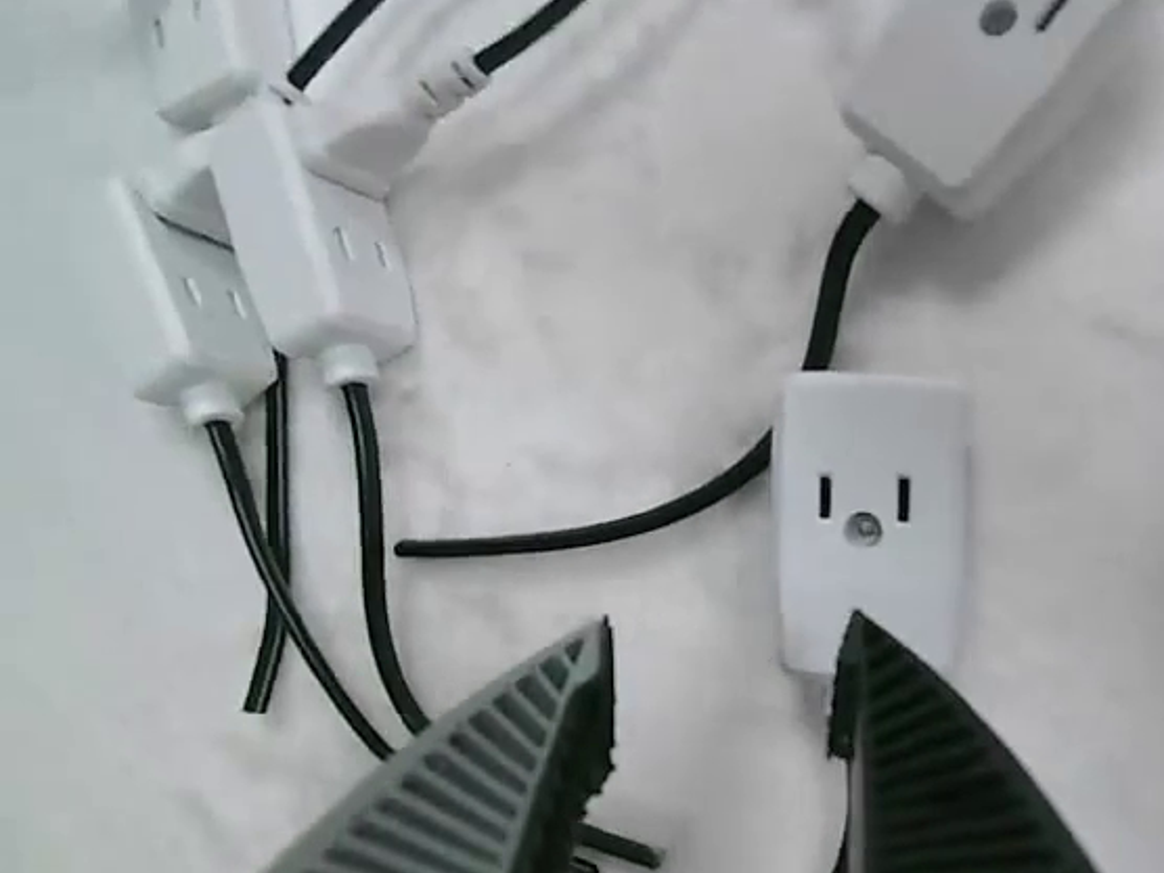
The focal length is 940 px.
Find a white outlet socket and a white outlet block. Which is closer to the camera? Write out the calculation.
White outlet socket: at (871, 446), depth ≈ 14.7 cm
White outlet block: at (212, 34), depth ≈ 20.4 cm
Depths: 14.7 < 20.4
Closer to the camera: white outlet socket
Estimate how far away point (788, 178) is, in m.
0.175
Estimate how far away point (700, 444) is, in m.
0.179
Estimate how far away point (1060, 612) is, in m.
0.155
